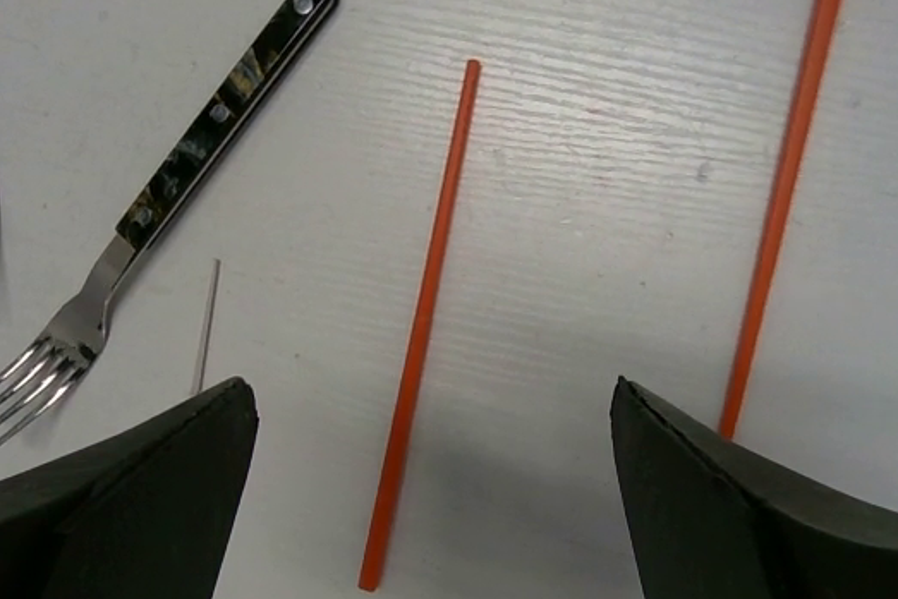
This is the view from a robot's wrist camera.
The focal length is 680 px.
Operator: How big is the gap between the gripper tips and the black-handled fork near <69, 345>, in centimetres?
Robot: 18.4cm away.
